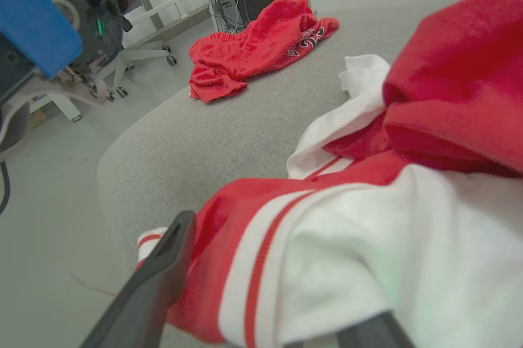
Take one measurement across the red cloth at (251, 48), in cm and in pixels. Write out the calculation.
True size ≈ 17.8 cm
Endpoints: (189, 81), (315, 16)
Size in pixels = √((315 - 189)² + (81 - 16)²) = 142 px
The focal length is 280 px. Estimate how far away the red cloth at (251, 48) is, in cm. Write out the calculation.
Distance = focal length · true size / size in pixels = 280 · 17.8 / 142 = 35.1 cm
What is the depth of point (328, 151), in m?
0.18
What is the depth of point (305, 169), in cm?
18.4
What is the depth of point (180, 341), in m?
0.16
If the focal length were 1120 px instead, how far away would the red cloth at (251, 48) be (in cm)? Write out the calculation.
Distance = focal length · true size / size in pixels = 1120 · 17.8 / 142 = 140.4 cm
